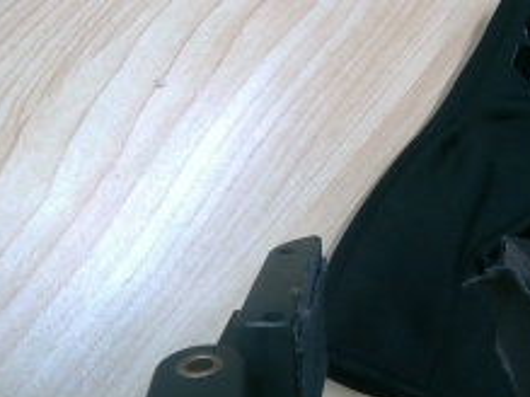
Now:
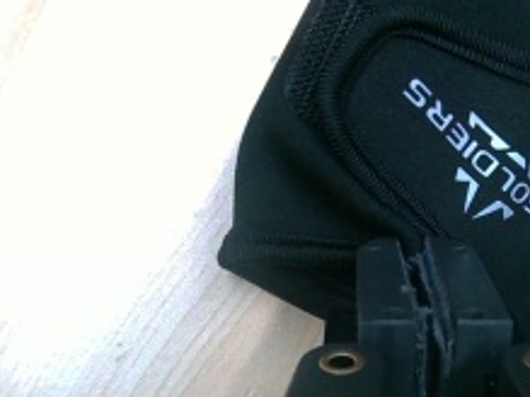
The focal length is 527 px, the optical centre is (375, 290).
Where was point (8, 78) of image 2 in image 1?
[137, 182]
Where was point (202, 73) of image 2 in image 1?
[281, 190]
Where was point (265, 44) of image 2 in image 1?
[326, 174]
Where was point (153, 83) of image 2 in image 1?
[245, 193]
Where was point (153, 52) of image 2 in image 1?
[246, 172]
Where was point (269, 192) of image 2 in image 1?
[333, 275]
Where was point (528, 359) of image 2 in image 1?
on the gripper
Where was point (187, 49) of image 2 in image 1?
[271, 172]
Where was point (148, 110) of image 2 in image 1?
[240, 212]
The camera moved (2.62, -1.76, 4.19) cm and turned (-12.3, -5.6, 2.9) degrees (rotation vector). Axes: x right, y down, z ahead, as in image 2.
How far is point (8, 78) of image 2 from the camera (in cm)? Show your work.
In image 1: (137, 182)
Lens distortion: small
Without the rotation = (137, 182) rotated by (12.3, 5.6, -2.9) degrees = (175, 75)
Shift in x = 175 − 8 = 167 px
Pixels from centre = 175 − 375 = -200 px
Depth = (focal length × move right − pixels from centre × move ahead) / shift = (527 × 2.62 − (-200) × 4.19) / 167 = (1380.74 − (-838)) / 167 = 2218.74 / 167 = 13.3 cm
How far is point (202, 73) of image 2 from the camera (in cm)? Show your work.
In image 1: (281, 190)
Lens distortion: small
Without the rotation = (281, 190) rotated by (12.3, 5.6, -2.9) degrees = (321, 72)
Shift in x = 321 − 202 = 119 px
Pixels from centre = 321 − 375 = -54 px
Depth = (focal length × move right − pixels from centre × move ahead) / shift = (527 × 2.62 − (-54) × 4.19) / 119 = (1380.74 − (-226.26)) / 119 = 1607 / 119 = 13.5 cm
